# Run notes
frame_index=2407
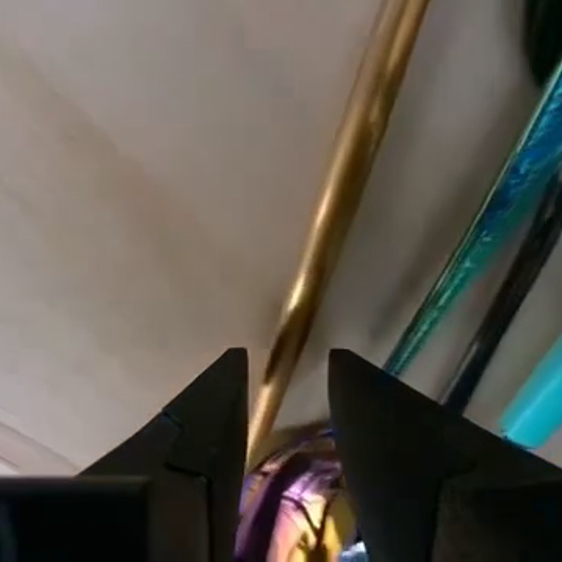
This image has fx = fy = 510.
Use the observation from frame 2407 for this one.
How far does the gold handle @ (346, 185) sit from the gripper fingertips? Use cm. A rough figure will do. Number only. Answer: 4
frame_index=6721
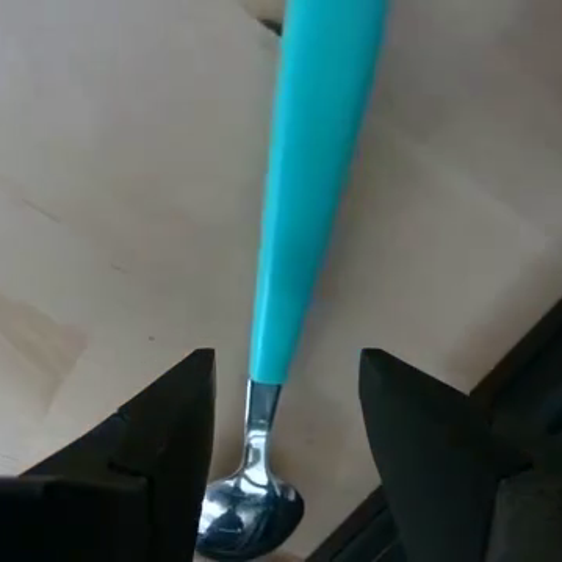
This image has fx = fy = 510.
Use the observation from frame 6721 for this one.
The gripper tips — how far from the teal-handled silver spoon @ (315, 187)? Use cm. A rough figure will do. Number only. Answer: 4
